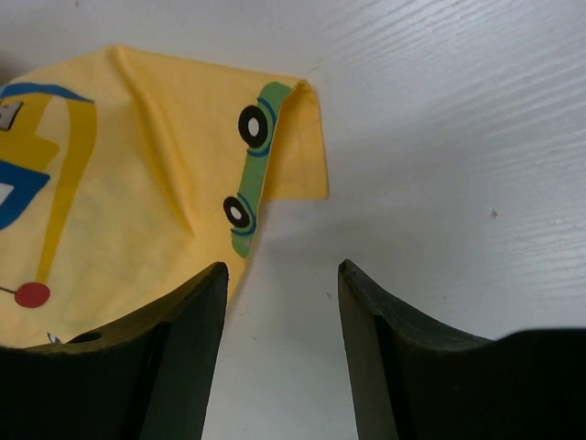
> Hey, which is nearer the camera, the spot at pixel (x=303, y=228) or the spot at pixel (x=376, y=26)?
the spot at pixel (x=376, y=26)
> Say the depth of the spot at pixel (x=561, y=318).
15.3 cm
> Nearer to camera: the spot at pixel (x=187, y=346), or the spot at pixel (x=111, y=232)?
the spot at pixel (x=187, y=346)
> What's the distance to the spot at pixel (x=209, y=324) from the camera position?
11.4 cm
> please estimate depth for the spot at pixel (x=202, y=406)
10.6 cm
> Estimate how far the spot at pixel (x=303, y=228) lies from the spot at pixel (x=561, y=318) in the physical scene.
11.9 cm
